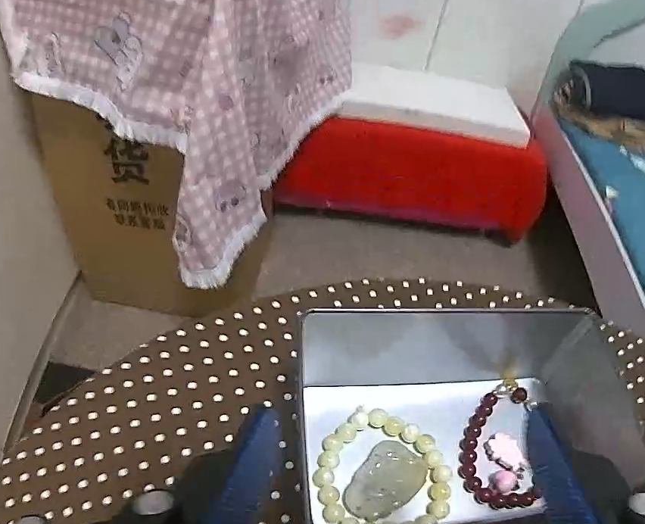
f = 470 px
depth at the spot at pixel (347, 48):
116.6 centimetres
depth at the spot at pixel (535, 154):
117.1 centimetres
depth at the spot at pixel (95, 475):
19.8 centimetres
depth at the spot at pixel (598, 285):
91.4 centimetres
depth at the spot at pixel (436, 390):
24.2 centimetres
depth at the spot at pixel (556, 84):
123.4 centimetres
